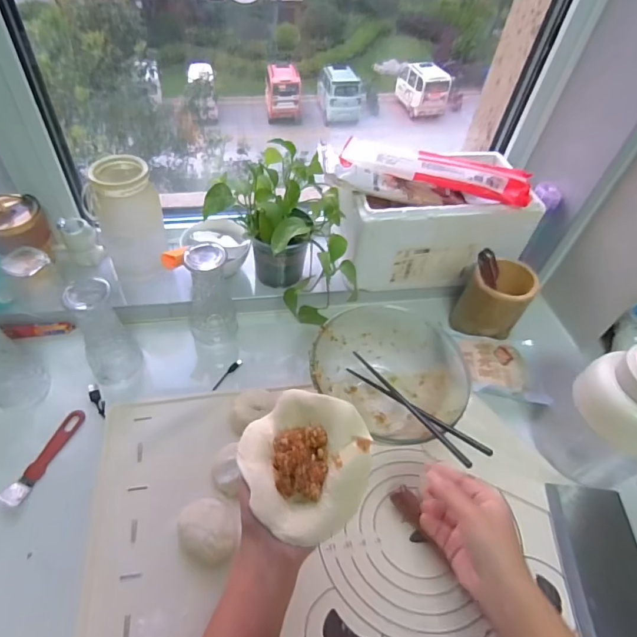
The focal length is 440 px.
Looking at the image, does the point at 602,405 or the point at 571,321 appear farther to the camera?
the point at 571,321

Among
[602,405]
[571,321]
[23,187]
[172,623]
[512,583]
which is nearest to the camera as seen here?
[512,583]

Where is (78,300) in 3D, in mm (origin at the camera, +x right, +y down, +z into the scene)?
(-283, -22, 489)

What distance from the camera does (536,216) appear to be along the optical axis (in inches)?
26.43

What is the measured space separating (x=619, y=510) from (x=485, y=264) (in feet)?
1.11

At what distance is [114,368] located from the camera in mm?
582

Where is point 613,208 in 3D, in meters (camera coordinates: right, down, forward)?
(0.417, -0.159, 0.660)

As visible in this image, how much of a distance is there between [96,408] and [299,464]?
352 millimetres

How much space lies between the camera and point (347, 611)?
19.10 inches

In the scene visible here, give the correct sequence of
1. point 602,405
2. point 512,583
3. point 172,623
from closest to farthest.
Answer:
point 512,583 → point 172,623 → point 602,405

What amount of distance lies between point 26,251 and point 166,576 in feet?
1.60

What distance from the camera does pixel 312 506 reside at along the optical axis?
39.5 cm

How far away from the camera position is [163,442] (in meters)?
0.58

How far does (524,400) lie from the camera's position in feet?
2.16

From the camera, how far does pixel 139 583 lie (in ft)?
1.56

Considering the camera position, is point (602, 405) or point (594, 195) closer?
point (602, 405)

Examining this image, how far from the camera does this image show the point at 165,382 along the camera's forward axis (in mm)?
999

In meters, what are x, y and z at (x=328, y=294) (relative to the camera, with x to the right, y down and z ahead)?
(0.013, -0.038, 0.682)

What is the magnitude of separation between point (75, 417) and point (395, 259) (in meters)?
0.52

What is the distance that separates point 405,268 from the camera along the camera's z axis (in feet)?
2.30

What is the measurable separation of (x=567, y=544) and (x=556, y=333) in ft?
1.11

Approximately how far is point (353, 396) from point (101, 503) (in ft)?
1.17
